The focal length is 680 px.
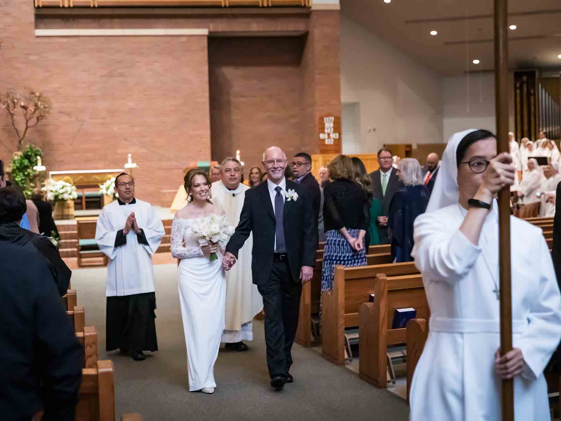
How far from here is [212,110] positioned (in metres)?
20.2

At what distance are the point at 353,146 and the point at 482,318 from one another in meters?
20.8

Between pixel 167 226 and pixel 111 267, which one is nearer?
pixel 111 267

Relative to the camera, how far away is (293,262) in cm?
546

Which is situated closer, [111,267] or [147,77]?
[111,267]

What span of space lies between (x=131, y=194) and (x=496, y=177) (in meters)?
5.08

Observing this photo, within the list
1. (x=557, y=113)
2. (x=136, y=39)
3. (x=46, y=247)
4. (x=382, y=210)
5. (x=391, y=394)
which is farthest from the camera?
(x=557, y=113)

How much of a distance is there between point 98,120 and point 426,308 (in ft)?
49.3

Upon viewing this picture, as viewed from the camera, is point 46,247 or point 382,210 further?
point 382,210

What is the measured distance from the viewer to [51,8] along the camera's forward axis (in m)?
17.8

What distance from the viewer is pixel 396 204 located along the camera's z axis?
6736mm

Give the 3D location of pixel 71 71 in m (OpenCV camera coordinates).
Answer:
(-5.63, -3.74, 18.34)

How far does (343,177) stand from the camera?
21.5 feet

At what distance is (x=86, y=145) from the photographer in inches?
730

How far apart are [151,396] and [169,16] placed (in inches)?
590

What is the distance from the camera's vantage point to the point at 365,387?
544 centimetres

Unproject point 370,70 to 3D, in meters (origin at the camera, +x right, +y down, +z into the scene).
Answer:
(2.98, -4.63, 22.67)

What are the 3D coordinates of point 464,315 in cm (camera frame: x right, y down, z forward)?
(62, 35, 231)

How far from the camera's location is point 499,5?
1.95 metres

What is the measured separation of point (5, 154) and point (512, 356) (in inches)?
707

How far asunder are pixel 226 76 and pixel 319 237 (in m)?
12.7

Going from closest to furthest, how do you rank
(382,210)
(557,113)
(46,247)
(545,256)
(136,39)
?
(545,256), (46,247), (382,210), (136,39), (557,113)

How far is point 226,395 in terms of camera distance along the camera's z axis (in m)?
5.37
